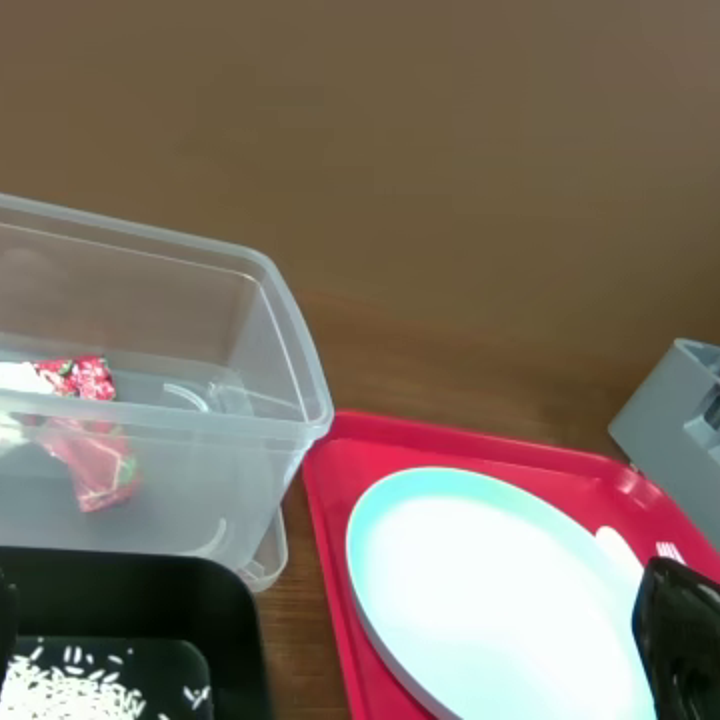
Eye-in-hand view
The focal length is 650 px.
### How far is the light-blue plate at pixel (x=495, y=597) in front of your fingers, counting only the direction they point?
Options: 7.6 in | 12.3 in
7.6 in

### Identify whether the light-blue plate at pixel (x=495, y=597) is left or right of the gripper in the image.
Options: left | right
right

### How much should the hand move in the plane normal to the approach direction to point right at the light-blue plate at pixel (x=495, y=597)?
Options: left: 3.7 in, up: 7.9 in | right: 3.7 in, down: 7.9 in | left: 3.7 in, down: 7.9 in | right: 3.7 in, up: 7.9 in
right: 3.7 in, down: 7.9 in

